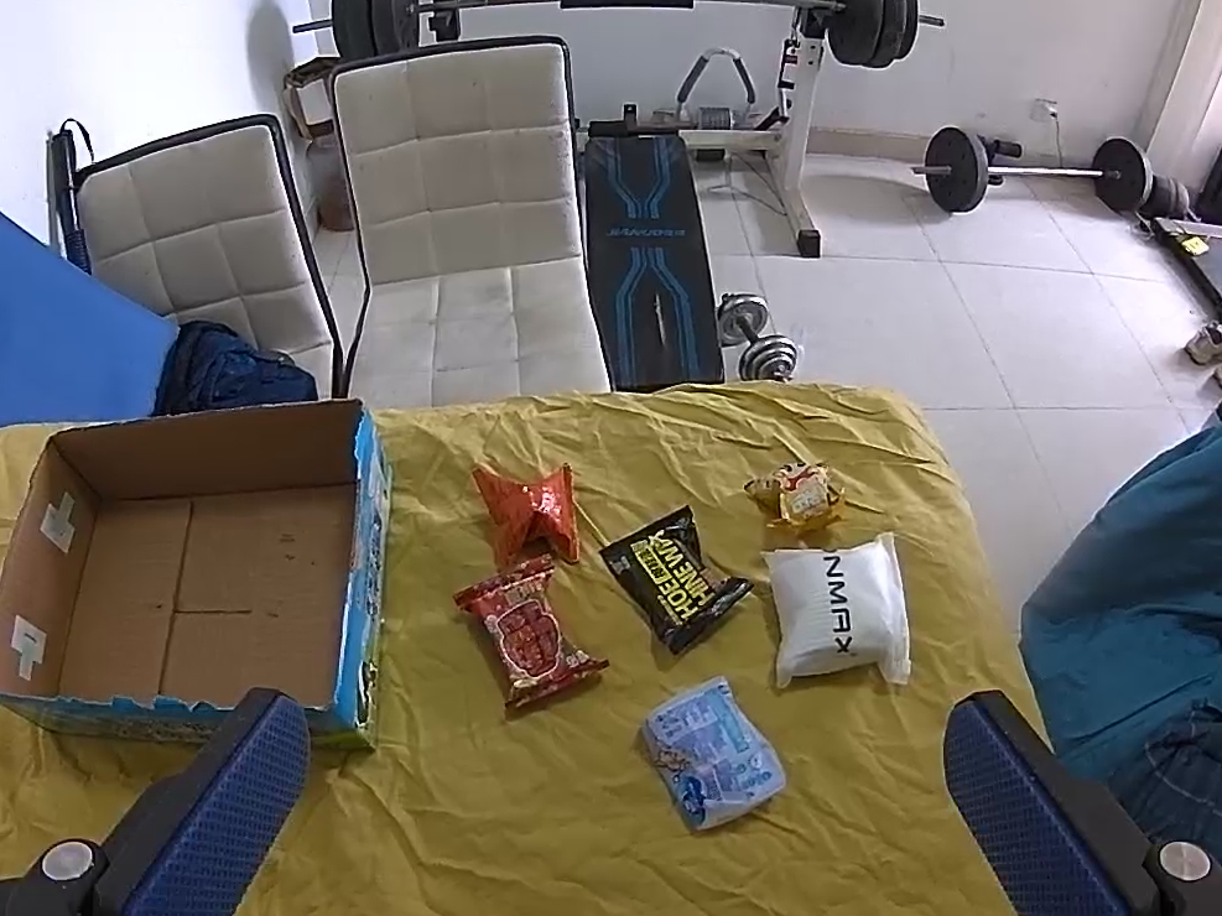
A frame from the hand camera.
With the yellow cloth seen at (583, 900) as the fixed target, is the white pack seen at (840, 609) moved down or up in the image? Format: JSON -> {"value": "down"}
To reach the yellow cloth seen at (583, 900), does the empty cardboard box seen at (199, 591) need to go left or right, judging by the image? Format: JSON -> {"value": "right"}
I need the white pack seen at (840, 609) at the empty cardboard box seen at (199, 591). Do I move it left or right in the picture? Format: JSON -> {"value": "left"}
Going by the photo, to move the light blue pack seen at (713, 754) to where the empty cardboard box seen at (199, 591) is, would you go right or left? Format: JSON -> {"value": "left"}
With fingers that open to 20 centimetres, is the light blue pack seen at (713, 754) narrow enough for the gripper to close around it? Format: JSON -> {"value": true}
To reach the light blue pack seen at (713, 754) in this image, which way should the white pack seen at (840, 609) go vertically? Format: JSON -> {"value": "down"}
